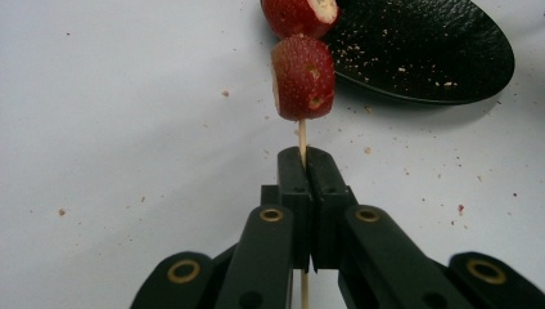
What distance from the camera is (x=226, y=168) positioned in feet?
0.498

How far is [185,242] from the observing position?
127 mm

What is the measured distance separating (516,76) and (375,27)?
0.432 ft

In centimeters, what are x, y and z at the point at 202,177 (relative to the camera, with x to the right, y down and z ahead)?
(-3.7, 1.2, 14.7)

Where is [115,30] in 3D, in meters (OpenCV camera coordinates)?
(-0.116, -0.092, 0.204)

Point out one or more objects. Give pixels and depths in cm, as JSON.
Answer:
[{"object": "skewer", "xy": [302, 137], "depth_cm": 10.3}]

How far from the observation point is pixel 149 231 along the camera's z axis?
128 mm

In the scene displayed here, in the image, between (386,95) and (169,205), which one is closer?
(169,205)

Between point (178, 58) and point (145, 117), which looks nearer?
point (145, 117)

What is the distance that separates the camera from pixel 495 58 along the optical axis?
0.721ft

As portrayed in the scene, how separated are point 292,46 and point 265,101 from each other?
0.093 m

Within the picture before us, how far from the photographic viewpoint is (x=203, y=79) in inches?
7.39

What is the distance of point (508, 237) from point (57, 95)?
268 mm

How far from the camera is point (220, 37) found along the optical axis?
215 mm

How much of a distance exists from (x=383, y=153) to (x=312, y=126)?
0.047 metres

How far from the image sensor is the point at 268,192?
3.52 inches

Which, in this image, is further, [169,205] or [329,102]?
[169,205]

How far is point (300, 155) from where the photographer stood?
0.104m
